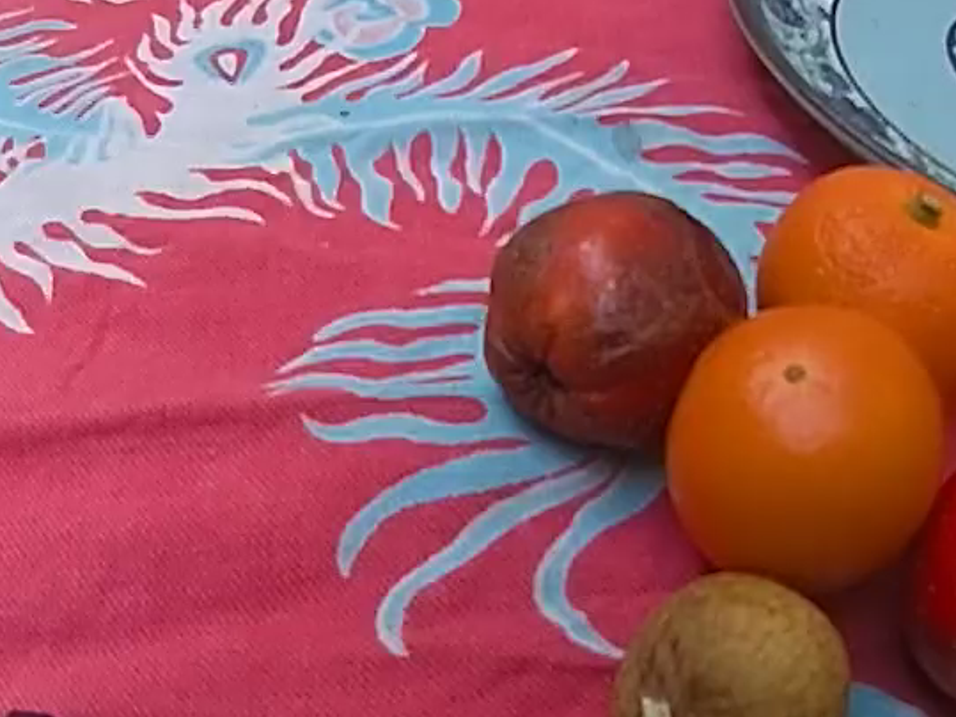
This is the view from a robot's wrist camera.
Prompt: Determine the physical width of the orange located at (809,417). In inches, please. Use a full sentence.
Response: The true width of the orange located at (809,417) is 1.1 inches.

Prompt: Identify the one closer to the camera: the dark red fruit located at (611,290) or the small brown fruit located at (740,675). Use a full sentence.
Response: Of the dark red fruit located at (611,290) and the small brown fruit located at (740,675), nearest the camera position is the small brown fruit.

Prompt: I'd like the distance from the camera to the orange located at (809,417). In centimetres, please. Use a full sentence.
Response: The orange located at (809,417) lies at roughly 10.6 centimetres from the camera.

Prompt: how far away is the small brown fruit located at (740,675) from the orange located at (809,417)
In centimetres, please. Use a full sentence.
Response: The direct distance between the orange located at (809,417) and the small brown fruit located at (740,675) works out to 2.6 centimetres.

